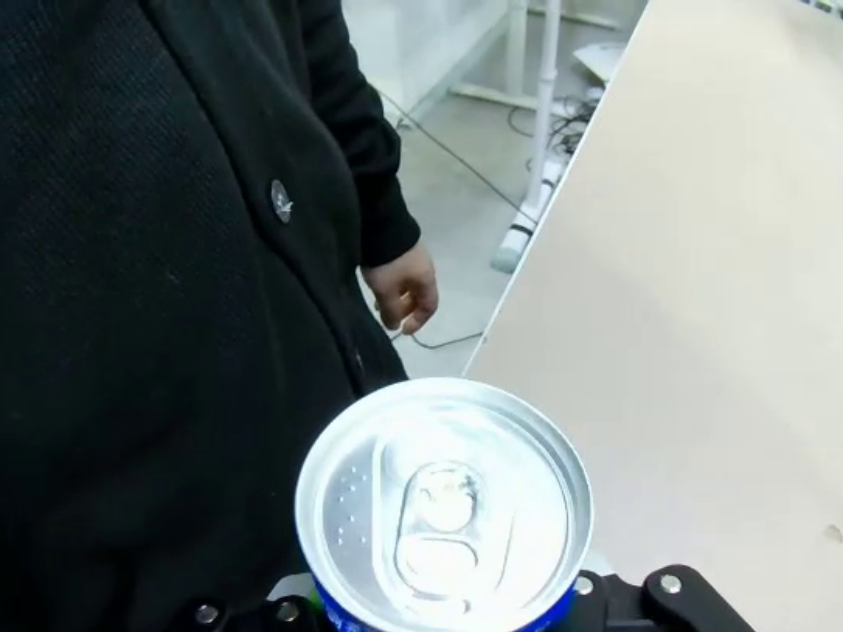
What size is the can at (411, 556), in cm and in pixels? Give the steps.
Physical size ≈ 5.6 cm
Edge pixels: (338, 630), (548, 420)
Size in the image = √((548 − 338)² + (630 − 420)²) = 297 px
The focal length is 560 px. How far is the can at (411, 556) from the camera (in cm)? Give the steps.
Depth = focal length × physical size ÷ size in the image = 560 × 5.6 ÷ 297 = 10.6 cm
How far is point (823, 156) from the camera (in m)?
0.340
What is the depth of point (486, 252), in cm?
148.0
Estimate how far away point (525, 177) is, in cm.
163.8
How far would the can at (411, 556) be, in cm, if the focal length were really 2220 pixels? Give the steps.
Depth = focal length × physical size ÷ size in the image = 2220 × 5.6 ÷ 297 = 41.9 cm
